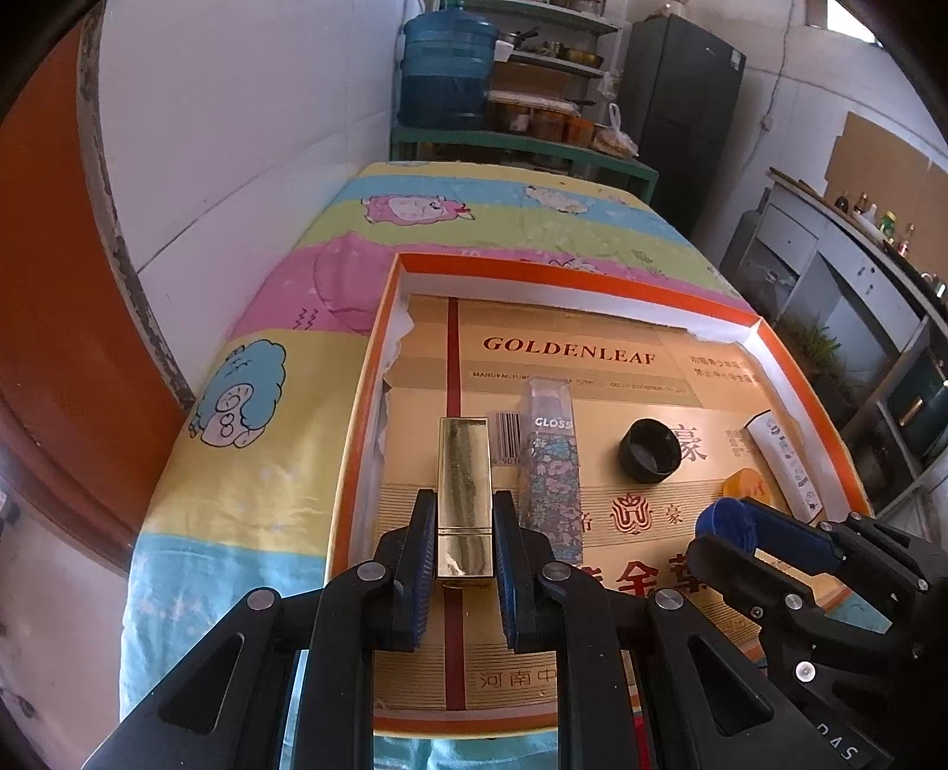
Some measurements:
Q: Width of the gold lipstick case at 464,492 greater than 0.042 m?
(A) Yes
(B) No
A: B
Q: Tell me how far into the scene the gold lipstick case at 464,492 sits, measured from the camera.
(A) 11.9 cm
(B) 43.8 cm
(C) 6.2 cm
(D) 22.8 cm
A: A
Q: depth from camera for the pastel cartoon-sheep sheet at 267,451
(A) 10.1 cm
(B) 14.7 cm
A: B
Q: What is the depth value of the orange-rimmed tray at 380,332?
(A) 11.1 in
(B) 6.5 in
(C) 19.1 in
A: B
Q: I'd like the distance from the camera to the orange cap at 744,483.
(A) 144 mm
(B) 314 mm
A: A
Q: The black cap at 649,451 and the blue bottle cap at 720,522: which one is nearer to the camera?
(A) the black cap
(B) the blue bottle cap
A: B
